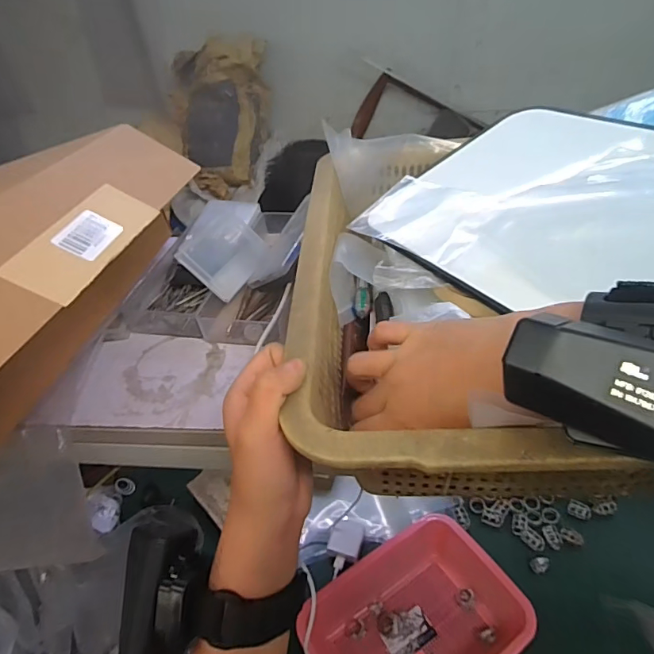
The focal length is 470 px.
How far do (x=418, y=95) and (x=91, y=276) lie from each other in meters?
1.635

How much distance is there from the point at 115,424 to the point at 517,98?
5.967 feet

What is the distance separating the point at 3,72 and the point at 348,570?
228.3 centimetres

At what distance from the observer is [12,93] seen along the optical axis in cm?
194.4

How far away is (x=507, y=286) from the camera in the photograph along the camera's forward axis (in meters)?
0.298

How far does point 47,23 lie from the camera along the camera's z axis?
1.851 meters

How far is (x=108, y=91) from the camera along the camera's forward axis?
1.971 meters

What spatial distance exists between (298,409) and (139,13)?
1937 mm

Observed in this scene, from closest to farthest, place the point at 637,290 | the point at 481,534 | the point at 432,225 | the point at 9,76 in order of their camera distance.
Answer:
the point at 637,290 → the point at 432,225 → the point at 481,534 → the point at 9,76

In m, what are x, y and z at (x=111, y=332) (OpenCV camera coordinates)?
(-0.198, 0.005, 0.429)

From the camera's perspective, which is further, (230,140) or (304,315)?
(230,140)

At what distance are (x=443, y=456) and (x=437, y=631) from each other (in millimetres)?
573

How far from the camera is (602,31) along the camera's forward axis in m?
1.536

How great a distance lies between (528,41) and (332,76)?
67.8 cm

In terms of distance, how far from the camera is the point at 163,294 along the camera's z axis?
47.8 centimetres

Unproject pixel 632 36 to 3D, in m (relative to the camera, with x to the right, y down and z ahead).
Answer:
(0.995, -0.943, 1.521)

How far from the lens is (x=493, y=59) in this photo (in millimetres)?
1616

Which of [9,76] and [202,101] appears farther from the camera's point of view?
[9,76]

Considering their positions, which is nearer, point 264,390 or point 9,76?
point 264,390

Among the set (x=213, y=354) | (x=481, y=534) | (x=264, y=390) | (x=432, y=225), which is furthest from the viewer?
(x=481, y=534)

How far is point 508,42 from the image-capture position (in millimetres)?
1581

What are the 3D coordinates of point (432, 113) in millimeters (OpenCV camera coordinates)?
(384, -776, 1697)

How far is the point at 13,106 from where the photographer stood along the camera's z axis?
6.372 feet
